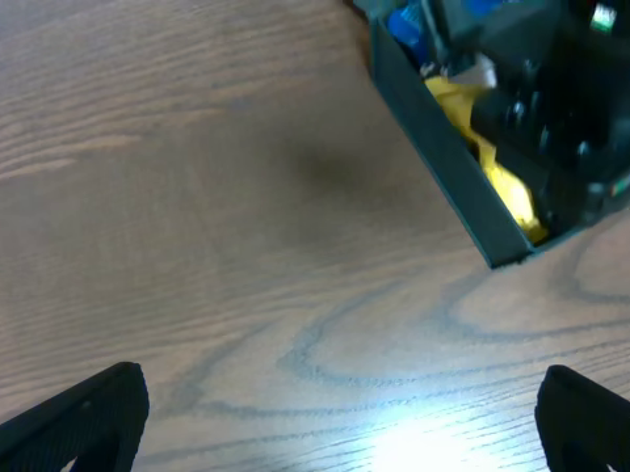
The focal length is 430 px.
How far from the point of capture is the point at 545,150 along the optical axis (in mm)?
159

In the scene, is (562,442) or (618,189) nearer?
(562,442)

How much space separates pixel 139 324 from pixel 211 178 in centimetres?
13.0

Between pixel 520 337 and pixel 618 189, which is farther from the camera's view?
pixel 520 337

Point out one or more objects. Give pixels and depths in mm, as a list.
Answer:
- blue packet (407, 26): 273 mm

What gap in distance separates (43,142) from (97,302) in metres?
0.154

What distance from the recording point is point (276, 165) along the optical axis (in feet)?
1.153

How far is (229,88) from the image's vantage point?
0.369 m

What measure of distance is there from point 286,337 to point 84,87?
0.287 metres

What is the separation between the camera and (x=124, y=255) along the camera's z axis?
0.358 metres

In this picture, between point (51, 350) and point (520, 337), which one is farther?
point (51, 350)

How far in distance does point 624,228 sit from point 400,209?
16.6cm

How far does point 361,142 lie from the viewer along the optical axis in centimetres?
34.4

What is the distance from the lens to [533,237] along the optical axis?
0.754ft

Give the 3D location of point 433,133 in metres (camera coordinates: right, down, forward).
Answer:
(0.080, -0.069, 0.281)

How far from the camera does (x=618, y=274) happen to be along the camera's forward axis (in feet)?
0.981

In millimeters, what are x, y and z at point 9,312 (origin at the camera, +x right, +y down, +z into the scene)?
(-253, 64, 365)

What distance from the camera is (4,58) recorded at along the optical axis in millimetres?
407
